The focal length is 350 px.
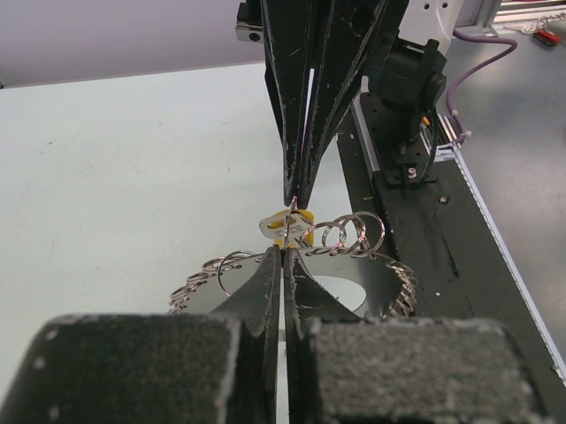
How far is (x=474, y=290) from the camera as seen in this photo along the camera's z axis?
0.38 meters

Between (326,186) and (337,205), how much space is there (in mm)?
35

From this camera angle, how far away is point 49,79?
0.72 m

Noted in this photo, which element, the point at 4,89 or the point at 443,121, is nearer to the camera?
the point at 443,121

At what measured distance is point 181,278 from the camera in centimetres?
41.3

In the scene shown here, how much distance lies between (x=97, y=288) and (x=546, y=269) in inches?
20.65

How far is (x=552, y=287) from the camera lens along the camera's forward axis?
14.85 inches

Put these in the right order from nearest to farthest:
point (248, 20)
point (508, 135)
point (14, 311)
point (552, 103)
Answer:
point (248, 20)
point (14, 311)
point (508, 135)
point (552, 103)

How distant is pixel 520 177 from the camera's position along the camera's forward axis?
466mm

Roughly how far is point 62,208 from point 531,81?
30.40 inches

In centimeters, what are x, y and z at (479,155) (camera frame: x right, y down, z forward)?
(27.9, -8.6, 49.4)

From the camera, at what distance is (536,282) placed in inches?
15.02

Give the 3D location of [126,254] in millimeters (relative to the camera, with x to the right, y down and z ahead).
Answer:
(-203, 51, 437)

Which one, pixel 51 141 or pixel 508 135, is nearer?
pixel 508 135

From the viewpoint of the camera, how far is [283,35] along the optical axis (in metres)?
0.13

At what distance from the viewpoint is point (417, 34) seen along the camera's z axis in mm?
386

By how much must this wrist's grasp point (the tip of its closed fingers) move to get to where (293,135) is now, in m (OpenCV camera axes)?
(0.005, -0.052, 0.002)

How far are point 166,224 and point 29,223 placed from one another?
19.6cm

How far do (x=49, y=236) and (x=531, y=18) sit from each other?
0.95 meters

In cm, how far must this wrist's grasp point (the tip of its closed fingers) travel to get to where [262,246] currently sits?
28.5

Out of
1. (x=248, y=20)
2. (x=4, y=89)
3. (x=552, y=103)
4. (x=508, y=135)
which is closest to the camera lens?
(x=248, y=20)

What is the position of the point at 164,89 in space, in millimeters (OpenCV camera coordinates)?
(-225, -231, 633)

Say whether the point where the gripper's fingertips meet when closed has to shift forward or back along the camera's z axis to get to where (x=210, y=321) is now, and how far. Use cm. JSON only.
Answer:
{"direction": "back", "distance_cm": 11.5}

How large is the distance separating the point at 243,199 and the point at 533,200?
1.251 feet

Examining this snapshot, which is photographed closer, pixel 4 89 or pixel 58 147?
pixel 58 147

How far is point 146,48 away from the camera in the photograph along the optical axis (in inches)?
27.20

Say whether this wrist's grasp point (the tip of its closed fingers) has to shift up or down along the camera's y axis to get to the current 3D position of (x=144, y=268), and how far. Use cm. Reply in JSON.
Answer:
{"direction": "down", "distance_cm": 4.9}
